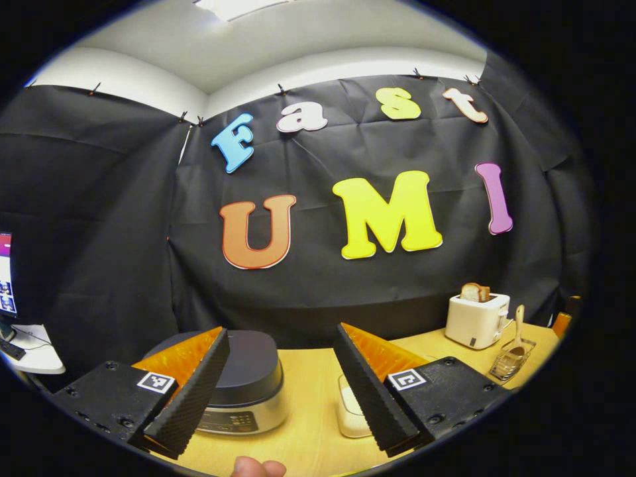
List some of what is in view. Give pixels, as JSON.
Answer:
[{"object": "white side desk", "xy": [35, 356]}]

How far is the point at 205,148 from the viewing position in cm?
90.3

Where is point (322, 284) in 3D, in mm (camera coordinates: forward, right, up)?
(659, 18, -167)

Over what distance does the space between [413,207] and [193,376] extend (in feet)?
2.27

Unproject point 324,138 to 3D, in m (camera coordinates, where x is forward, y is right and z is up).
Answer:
(0.740, 0.038, 0.446)

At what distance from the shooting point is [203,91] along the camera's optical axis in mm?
1400

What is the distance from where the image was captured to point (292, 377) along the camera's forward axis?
44.4 centimetres

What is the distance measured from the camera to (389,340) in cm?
63.0

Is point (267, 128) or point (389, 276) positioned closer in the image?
point (389, 276)

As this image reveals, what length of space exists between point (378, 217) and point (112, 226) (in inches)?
39.02

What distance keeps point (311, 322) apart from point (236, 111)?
3.995ft

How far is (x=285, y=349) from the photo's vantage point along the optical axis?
65.6cm

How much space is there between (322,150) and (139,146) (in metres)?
0.86

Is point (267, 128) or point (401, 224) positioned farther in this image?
point (267, 128)

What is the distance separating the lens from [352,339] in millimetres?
125

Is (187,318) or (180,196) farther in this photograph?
(180,196)

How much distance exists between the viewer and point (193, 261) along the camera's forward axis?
0.72 meters

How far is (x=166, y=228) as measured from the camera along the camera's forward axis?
0.76m
